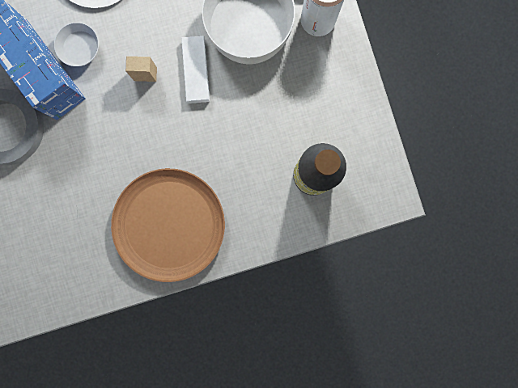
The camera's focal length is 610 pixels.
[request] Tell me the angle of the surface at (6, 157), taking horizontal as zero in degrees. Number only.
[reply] 0
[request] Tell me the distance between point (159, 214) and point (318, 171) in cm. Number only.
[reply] 28.7
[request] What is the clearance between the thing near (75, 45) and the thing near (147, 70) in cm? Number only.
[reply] 5.2
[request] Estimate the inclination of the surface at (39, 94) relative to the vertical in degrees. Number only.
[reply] 89
